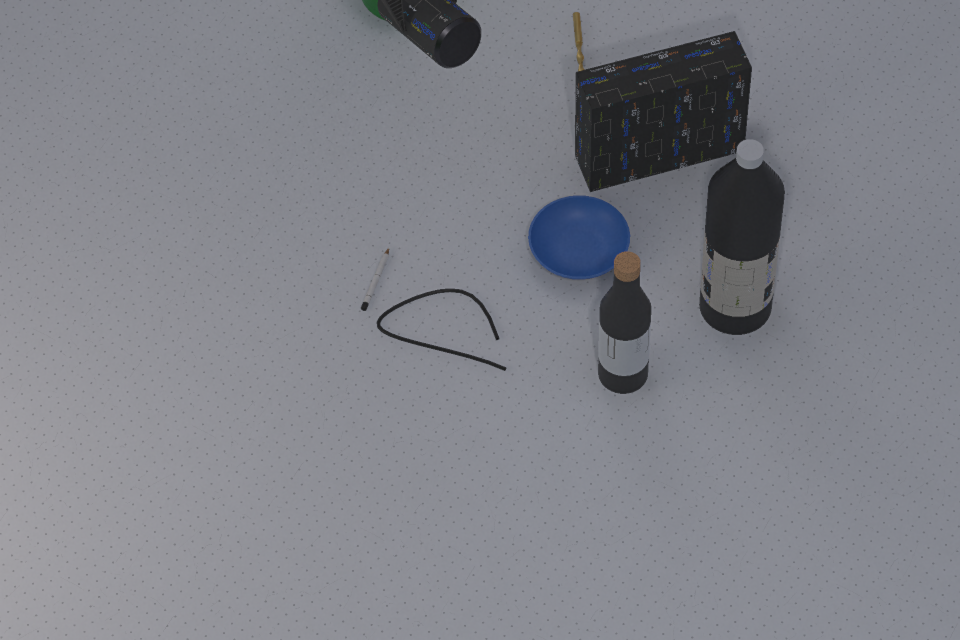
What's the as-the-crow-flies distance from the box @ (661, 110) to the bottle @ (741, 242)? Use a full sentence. The vector from the box @ (661, 110) to the bottle @ (741, 242) has a length of 0.9 feet.
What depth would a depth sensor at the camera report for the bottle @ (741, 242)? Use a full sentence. The bottle @ (741, 242) has a depth from the camera of 10.8 feet.
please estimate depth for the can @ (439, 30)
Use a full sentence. In camera coordinates, the can @ (439, 30) has a depth of 10.6 feet.
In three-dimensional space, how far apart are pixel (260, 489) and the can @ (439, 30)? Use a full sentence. The Euclidean distance from pixel (260, 489) to the can @ (439, 30) measures 1.9 feet.
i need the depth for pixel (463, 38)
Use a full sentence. By my estimate, pixel (463, 38) is 10.7 feet from the camera.
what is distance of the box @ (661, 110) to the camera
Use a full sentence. The distance from the camera to the box @ (661, 110) is 11.5 feet.
